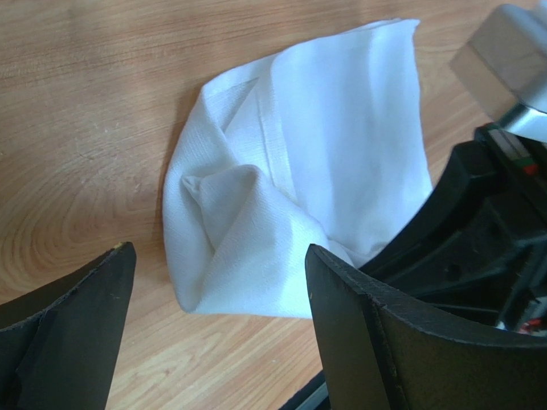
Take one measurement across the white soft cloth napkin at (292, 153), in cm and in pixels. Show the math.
Physical span ≈ 14.4 cm
Edge pixels: (284, 50), (306, 317)
Span in the image = √((306 − 284)² + (317 − 50)²) = 268 px
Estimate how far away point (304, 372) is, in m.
0.259
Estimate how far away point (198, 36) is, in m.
0.172
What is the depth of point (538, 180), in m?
0.146
